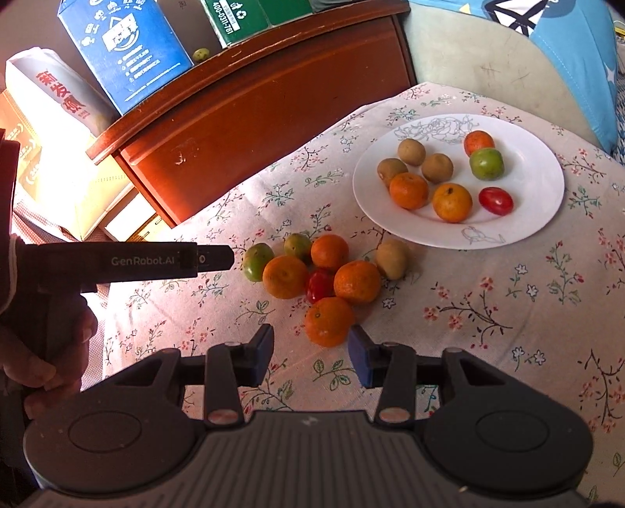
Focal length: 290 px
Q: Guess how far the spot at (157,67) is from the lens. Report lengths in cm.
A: 31.2 cm
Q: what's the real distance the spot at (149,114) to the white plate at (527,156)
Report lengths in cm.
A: 40.6 cm
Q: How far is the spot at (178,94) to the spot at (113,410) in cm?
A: 33.6 cm
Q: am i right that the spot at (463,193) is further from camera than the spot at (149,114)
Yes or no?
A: no
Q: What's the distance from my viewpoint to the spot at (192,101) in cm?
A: 29.6 cm
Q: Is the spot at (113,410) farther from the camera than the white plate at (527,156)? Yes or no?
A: no
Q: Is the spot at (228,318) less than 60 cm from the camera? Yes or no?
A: yes
